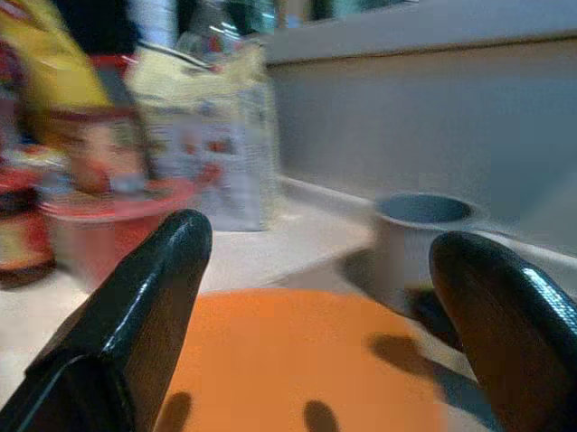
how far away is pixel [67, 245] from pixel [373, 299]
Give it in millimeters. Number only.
275
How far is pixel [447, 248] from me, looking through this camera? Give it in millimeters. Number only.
91
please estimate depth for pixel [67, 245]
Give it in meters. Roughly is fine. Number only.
0.32
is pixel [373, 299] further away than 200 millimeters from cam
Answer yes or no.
yes
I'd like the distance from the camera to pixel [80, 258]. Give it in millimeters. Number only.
323
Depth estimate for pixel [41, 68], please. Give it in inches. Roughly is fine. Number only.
15
